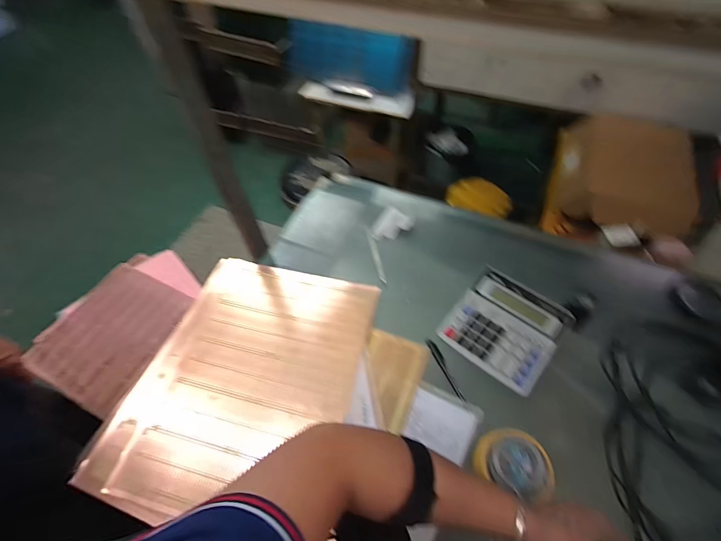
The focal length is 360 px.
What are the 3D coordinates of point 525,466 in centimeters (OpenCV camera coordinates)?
(22.1, 26.4, 48.5)

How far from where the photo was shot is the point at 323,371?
1.923 feet

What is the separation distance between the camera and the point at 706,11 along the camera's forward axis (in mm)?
175

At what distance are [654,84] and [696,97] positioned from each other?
0.14 meters

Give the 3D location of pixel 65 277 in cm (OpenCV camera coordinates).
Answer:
(-170.3, 4.1, 208.6)

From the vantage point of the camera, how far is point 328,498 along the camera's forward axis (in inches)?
10.01

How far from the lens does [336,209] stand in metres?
0.80

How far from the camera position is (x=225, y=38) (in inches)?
73.64

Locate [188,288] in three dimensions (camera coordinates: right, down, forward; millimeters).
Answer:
(-469, 50, 988)

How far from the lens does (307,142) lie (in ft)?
6.61

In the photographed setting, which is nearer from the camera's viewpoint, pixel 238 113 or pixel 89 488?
pixel 89 488

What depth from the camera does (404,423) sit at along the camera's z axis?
0.55 m

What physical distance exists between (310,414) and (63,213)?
7.733 ft

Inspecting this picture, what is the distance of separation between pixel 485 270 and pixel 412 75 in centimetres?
112.6

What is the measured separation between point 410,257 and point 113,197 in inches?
89.34

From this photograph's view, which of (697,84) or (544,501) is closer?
(544,501)

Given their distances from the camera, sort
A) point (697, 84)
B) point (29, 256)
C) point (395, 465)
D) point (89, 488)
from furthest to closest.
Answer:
point (29, 256)
point (697, 84)
point (89, 488)
point (395, 465)

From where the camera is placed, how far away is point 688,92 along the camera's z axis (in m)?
1.04

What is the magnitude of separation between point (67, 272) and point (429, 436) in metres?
2.39

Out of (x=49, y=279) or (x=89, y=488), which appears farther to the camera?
(x=49, y=279)

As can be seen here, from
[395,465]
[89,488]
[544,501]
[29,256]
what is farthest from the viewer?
[29,256]

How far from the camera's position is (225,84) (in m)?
2.02

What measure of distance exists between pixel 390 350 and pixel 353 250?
0.777 ft
